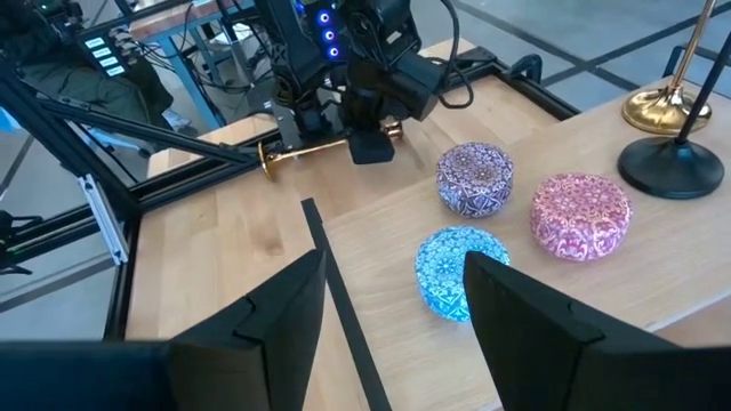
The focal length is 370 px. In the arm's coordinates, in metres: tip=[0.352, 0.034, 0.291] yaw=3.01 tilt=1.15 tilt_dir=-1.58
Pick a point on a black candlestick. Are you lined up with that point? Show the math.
Black candlestick: at (668, 167)
Going straight down, the gripper lands: below the picture
Error right in the picture ≈ 0.197 m
Error up in the picture ≈ 0.159 m
Picture right, in the arm's axes = (cos(yaw), sin(yaw)) = (cos(3.01), sin(3.01)) = (-0.991, 0.131)
Picture up, in the arm's axes = (-sin(yaw), cos(yaw)) = (-0.131, -0.991)
Move = error right · picture right + error up · picture up = 0.197 · (-0.991, 0.131) + 0.159 · (-0.131, -0.991) = (-0.216, -0.132) m
Target = tip + move = (0.352, 0.034) + (-0.216, -0.132) = (0.136, -0.098) m
Distance to move = √((-0.216)² + (-0.132)²) = 0.253 m
Lined up (within 0.02 m)? 0.253 ≥ 0.02, so no
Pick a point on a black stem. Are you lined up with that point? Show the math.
Black stem: at (712, 83)
Going straight down, the gripper lands: below the picture
Error right in the picture ≈ 0.209 m
Error up in the picture ≈ 0.169 m
Picture right, in the arm's axes = (cos(yaw), sin(yaw)) = (cos(3.01), sin(3.01)) = (-0.991, 0.131)
Picture up, in the arm's axes = (-sin(yaw), cos(yaw)) = (-0.131, -0.991)
Move = error right · picture right + error up · picture up = 0.209 · (-0.991, 0.131) + 0.169 · (-0.131, -0.991) = (-0.229, -0.140) m
Target = tip + move = (0.352, 0.034) + (-0.229, -0.140) = (0.123, -0.106) m
Distance to move = √((-0.229)² + (-0.140)²) = 0.268 m
Lined up (within 0.02 m)? 0.268 ≥ 0.02, so no
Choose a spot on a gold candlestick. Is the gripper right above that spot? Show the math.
Gold candlestick: at (656, 109)
Going straight down, the gripper lands: below the picture
Error right in the picture ≈ 0.227 m
Error up in the picture ≈ 0.237 m
Picture right, in the arm's axes = (cos(yaw), sin(yaw)) = (cos(3.01), sin(3.01)) = (-0.991, 0.131)
Picture up, in the arm's axes = (-sin(yaw), cos(yaw)) = (-0.131, -0.991)
Move = error right · picture right + error up · picture up = 0.227 · (-0.991, 0.131) + 0.237 · (-0.131, -0.991) = (-0.256, -0.205) m
Target = tip + move = (0.352, 0.034) + (-0.256, -0.205) = (0.096, -0.171) m
Distance to move = √((-0.256)² + (-0.205)²) = 0.328 m
Lined up (within 0.02 m)? 0.328 ≥ 0.02, so no
